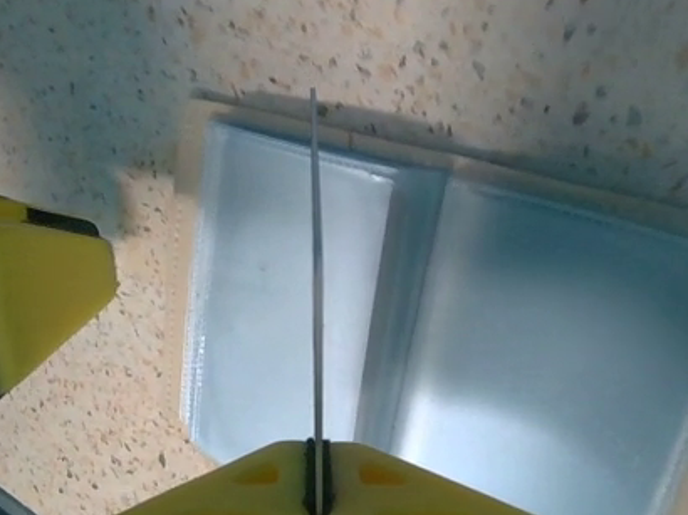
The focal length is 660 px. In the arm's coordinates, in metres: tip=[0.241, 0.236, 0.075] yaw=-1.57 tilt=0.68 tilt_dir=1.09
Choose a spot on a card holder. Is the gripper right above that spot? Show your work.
Card holder: at (527, 378)
Spot straight below the gripper: (495, 347)
Offset right in the image ≈ 0.007 m
Offset up in the image ≈ -0.006 m
Image right, in the arm's axes = (cos(yaw), sin(yaw)) = (cos(-1.57), sin(-1.57)) = (0.001, -1.000)
Image up, in the arm's axes = (-sin(yaw), cos(yaw)) = (1.000, 0.001)
Move = offset right × image right + offset up × image up = 0.007 × (0.001, -1.000) + (-0.006) × (1.000, 0.001) = (-0.006, -0.007) m
Goal = tip + move = (0.241, 0.236) + (-0.006, -0.007) = (0.235, 0.229) m
Length of the move = √((-0.006)² + (-0.007)²) = 0.009 m
Lined up (within 0.02 m)? 0.009 < 0.02, so yes
